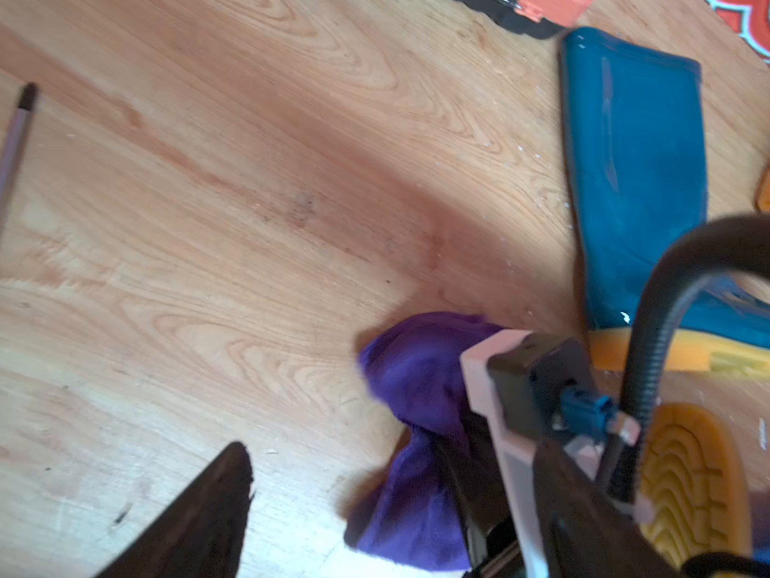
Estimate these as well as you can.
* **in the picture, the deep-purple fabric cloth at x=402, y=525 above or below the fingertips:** below
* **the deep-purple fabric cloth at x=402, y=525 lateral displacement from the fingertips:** right: 0.9 cm
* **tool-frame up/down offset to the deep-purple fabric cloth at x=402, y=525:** down: 16.2 cm
